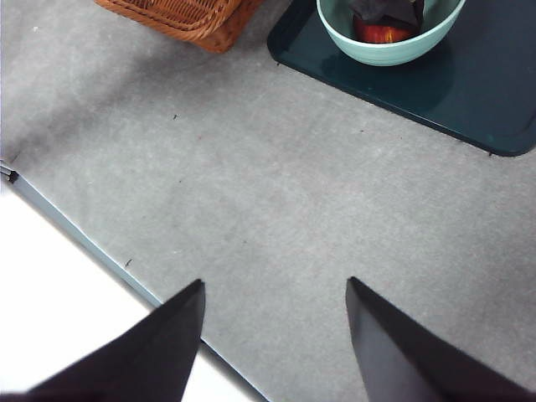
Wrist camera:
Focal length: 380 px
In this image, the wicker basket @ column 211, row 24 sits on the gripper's left.
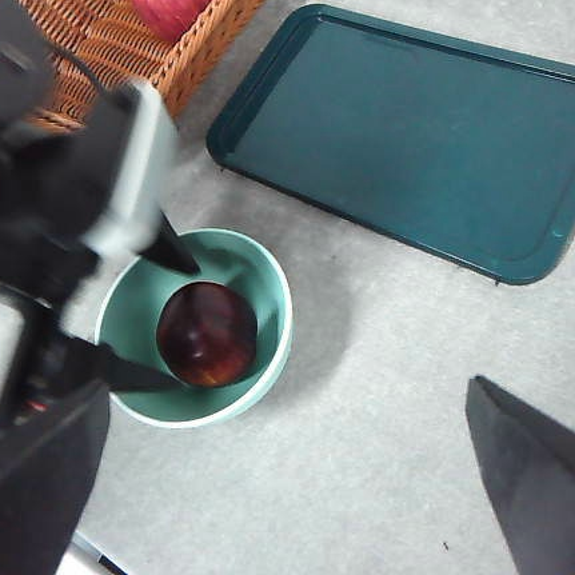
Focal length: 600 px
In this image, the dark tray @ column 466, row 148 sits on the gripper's right.
